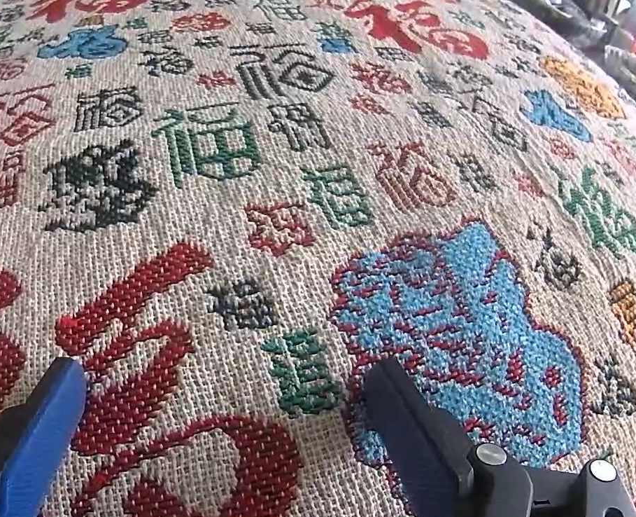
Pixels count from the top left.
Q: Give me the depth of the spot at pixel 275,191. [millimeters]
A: 166 mm.
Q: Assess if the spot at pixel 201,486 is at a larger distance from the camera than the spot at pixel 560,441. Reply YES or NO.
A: NO.
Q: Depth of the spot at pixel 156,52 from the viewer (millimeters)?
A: 223 mm.
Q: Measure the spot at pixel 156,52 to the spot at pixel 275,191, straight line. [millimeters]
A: 135 mm.
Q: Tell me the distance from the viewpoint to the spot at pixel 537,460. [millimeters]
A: 115 mm.
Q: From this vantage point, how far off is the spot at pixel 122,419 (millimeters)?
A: 105 mm.
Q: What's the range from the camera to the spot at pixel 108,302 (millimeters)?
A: 124 mm.
